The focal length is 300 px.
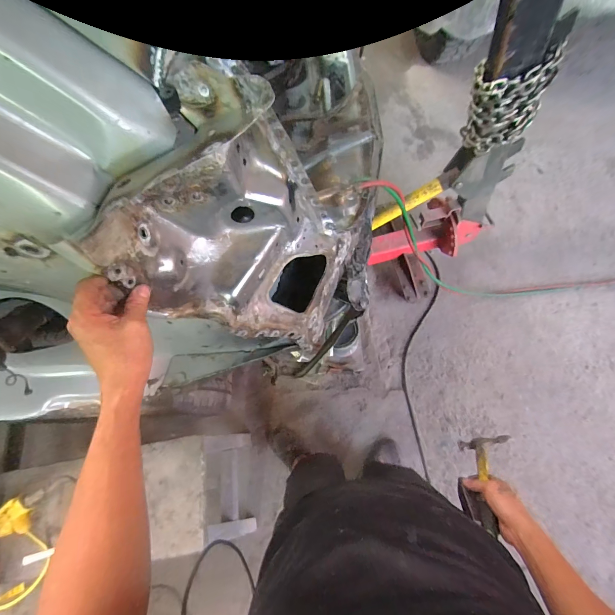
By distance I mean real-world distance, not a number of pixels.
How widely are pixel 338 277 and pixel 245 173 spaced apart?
379 millimetres

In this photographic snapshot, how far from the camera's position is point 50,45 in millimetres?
255

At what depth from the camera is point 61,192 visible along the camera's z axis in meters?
0.290

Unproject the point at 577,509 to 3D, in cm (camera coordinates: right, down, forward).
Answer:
(99.3, 74.2, 110.4)

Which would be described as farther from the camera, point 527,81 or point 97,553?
point 527,81

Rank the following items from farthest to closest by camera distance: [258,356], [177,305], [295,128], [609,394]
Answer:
[609,394], [295,128], [258,356], [177,305]

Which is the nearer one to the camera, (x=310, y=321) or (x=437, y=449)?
(x=310, y=321)

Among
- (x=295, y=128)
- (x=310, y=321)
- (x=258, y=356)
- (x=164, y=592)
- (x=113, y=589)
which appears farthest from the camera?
(x=164, y=592)

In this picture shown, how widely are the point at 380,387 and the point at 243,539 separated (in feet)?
2.536

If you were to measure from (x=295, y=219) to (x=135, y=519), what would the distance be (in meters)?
0.444

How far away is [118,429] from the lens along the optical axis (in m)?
0.310

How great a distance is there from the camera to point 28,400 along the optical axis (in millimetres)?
606

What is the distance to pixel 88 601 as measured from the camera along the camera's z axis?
25.2cm

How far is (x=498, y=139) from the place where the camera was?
89.0 cm

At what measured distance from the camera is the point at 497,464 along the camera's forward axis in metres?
1.204

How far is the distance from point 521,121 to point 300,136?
644mm

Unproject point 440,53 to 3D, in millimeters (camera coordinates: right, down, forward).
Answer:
(837, -1598, 1890)

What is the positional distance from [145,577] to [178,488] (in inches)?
19.49

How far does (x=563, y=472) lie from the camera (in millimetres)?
1153

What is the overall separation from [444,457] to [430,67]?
2324 mm

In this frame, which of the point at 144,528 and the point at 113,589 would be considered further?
the point at 144,528

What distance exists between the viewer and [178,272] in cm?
41.2

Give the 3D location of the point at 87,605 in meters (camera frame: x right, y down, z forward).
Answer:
(-0.184, 0.249, 0.251)
